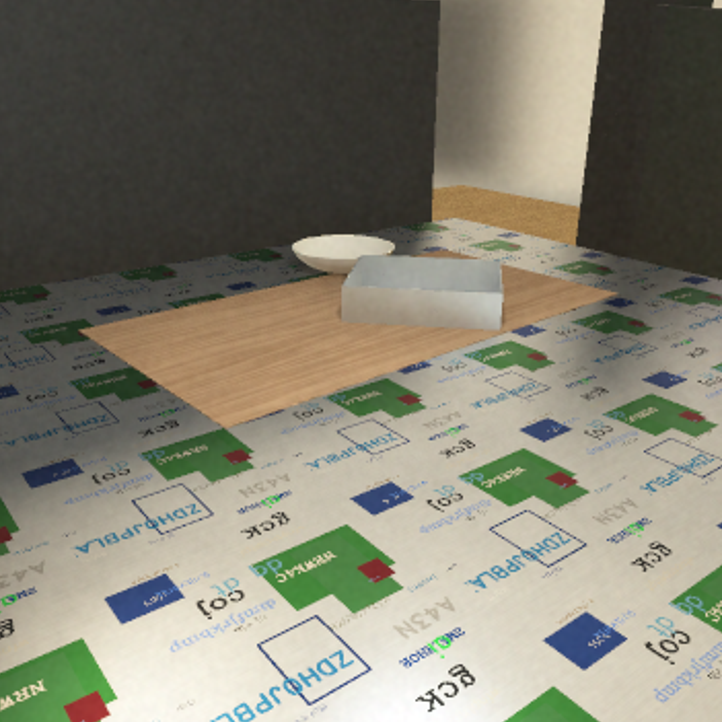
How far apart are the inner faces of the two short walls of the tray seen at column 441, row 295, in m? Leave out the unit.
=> 0.197
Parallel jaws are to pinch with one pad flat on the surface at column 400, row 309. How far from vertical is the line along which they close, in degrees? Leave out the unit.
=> 90
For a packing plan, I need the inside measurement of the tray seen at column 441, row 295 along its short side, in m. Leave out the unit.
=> 0.160
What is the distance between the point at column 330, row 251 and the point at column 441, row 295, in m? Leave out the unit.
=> 0.373
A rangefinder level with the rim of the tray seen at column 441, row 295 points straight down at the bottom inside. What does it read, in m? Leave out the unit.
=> 0.046
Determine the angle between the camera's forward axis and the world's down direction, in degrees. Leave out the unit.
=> 68
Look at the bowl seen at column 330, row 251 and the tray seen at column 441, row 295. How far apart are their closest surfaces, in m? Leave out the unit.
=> 0.027
